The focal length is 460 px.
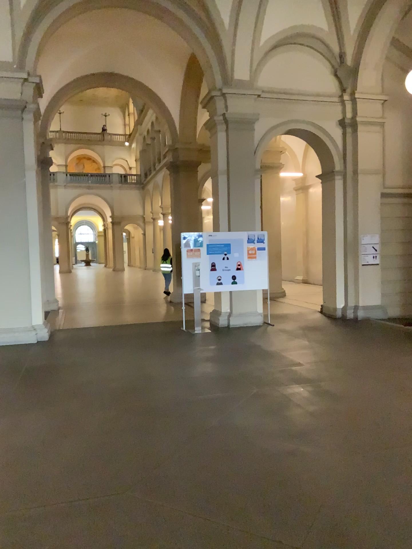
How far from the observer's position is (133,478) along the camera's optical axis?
312cm

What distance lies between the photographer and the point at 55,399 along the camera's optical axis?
189 inches

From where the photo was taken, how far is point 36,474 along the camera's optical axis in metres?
3.22

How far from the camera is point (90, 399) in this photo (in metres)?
4.80

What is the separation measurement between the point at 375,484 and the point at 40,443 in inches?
101

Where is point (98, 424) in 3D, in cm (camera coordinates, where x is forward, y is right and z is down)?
(410, -96, 141)

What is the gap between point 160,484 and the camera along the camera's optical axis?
3.03 metres

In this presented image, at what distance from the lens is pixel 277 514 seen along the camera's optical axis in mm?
2658

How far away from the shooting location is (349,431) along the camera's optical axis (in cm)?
382

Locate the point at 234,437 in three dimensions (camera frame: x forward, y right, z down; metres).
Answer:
(3.77, 0.24, 1.40)

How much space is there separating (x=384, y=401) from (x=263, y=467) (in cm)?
185

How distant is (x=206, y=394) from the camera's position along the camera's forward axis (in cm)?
488

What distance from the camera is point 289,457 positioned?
3389 mm

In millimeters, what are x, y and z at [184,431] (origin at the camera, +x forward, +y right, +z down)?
(3926, -177, 1401)
